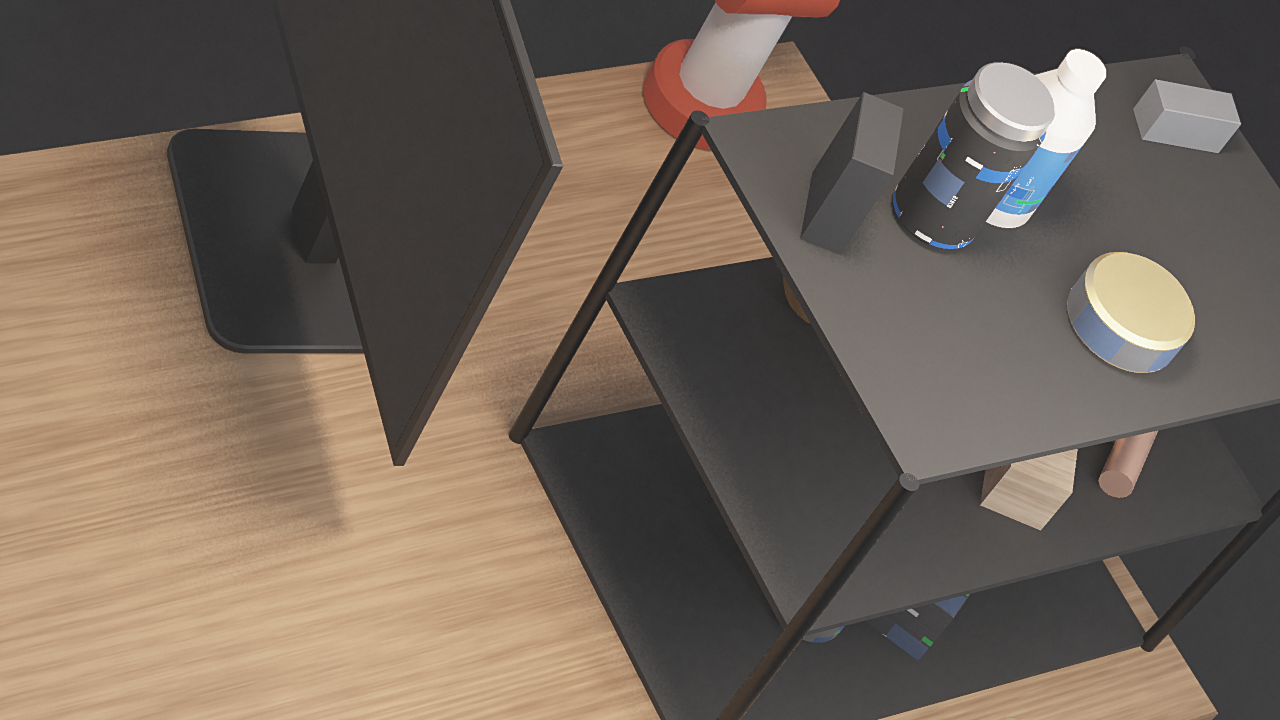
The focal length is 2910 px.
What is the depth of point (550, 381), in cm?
221.5
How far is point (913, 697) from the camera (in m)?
2.259
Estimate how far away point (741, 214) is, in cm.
252.2
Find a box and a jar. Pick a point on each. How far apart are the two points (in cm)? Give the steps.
Box: pixel (852, 173), depth ≈ 191.2 cm
Jar: pixel (974, 155), depth ≈ 193.5 cm
Difference across the image ≈ 8.4 cm
Depth difference = 193.5 - 191.2 = 2.3 cm
Total distance = √(difference across the image² + depth difference²) = √(8.4² + 2.3²) = 8.7 cm
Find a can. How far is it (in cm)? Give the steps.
Location: (1131, 312)
Edge pixels: (1084, 273), (1177, 351)
Size in the image = √((1177 - 1084)² + (351 - 273)²) = 121 px
Real size ≈ 8.3 cm
Distance from the camera = focal length × real size / size in the image = 2910 × 8.3 / 121 = 199.6 cm
